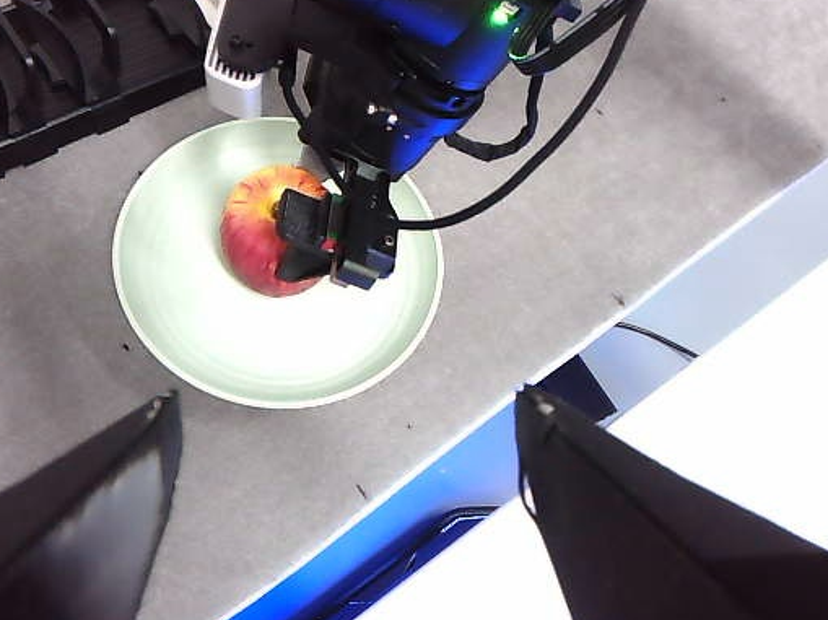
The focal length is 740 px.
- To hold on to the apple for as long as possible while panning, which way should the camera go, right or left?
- left
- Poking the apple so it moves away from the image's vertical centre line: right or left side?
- right
